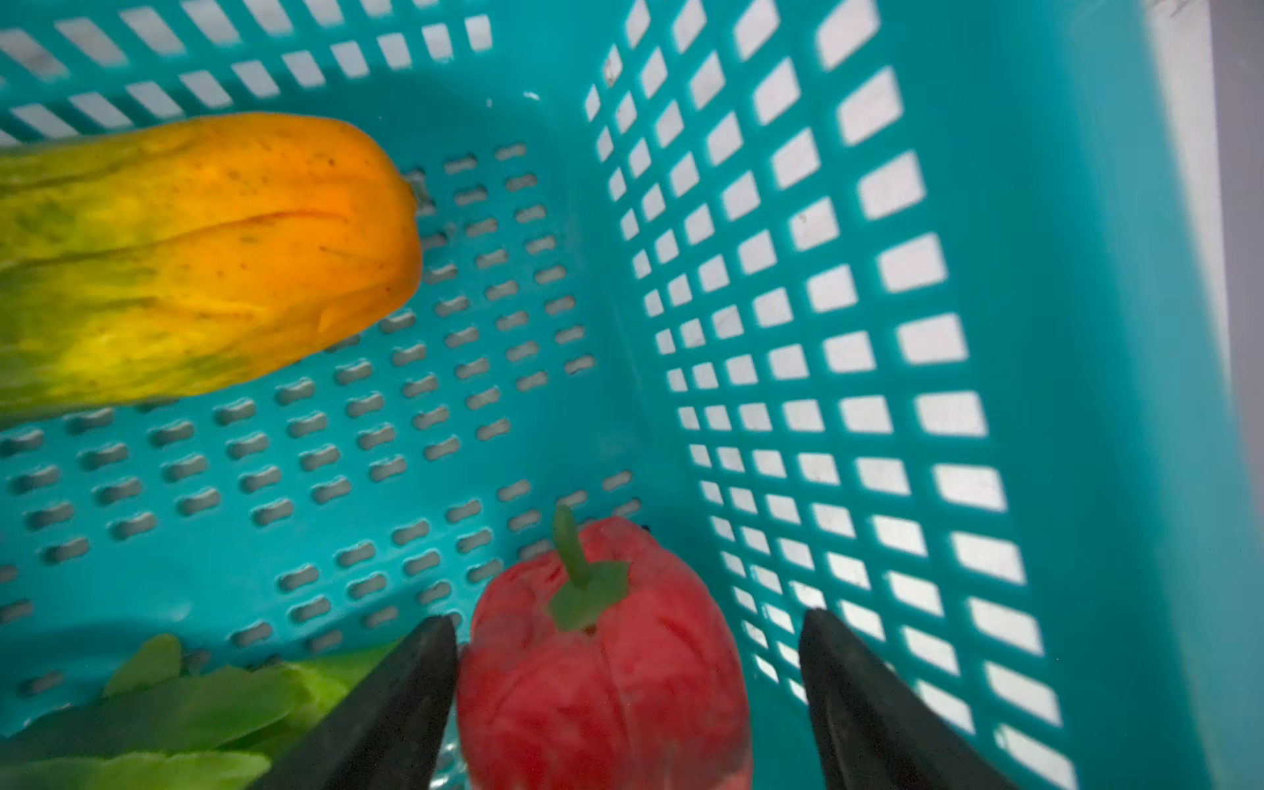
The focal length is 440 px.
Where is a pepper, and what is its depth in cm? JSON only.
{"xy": [601, 683], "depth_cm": 8.1}
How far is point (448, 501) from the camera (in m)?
0.129
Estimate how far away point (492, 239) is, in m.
0.131
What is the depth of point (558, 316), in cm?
13.6
